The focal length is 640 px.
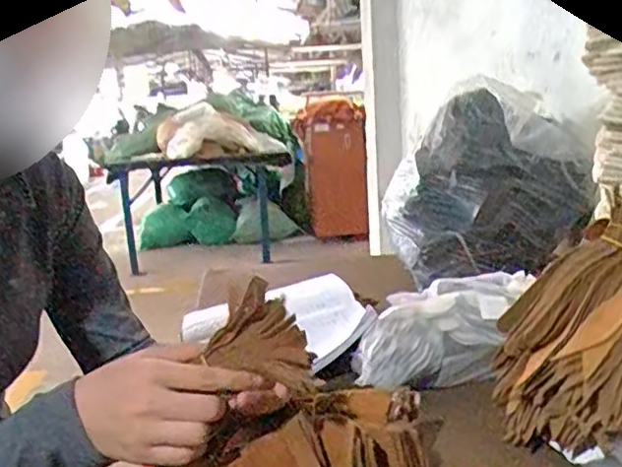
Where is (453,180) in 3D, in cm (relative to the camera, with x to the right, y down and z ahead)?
(24.9, -9.2, 112.6)

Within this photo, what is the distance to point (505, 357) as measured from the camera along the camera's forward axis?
0.645 meters

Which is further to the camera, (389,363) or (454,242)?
(454,242)

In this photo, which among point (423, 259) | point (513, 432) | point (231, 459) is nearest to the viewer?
point (231, 459)

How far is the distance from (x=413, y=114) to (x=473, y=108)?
57.05 inches

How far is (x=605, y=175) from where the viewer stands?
0.712m

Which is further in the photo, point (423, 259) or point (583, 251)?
point (423, 259)

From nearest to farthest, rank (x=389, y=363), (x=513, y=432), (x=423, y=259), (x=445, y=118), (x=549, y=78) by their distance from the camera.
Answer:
(x=513, y=432) → (x=389, y=363) → (x=423, y=259) → (x=445, y=118) → (x=549, y=78)

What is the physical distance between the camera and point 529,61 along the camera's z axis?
142.7cm

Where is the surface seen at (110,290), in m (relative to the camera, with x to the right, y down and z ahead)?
(-0.247, 0.070, 0.794)

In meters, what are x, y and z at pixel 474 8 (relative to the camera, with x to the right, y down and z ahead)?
(0.474, -0.650, 1.860)

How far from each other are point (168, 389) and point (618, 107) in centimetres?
53.1

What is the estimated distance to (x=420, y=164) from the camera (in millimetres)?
1183

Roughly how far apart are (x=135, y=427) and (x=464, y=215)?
765 mm

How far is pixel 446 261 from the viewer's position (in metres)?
1.080

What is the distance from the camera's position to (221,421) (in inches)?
19.14

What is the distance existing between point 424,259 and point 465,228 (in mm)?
91

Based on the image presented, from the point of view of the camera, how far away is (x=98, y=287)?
30.12 inches

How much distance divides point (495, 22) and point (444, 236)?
33.99 inches

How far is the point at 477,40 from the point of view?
186.4 cm

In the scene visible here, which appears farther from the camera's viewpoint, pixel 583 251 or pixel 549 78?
pixel 549 78

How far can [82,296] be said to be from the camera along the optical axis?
74.4cm

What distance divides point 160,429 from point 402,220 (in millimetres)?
760
